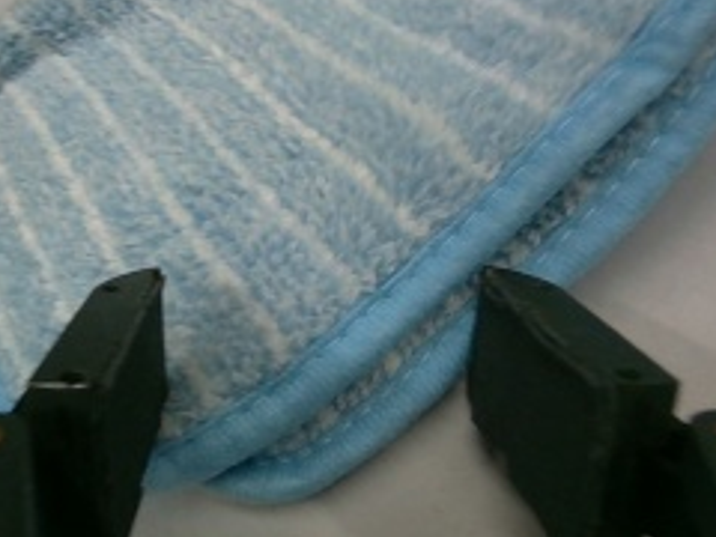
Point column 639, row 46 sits 0.093 m from the camera.
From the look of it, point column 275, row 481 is 0.096 m from the camera.
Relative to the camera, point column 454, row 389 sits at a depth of 0.095 m.
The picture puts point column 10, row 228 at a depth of 0.135 m.
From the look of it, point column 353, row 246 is 0.099 m from the camera.
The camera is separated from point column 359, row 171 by 0.107 m.
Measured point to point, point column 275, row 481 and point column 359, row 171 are 0.050 m apart.
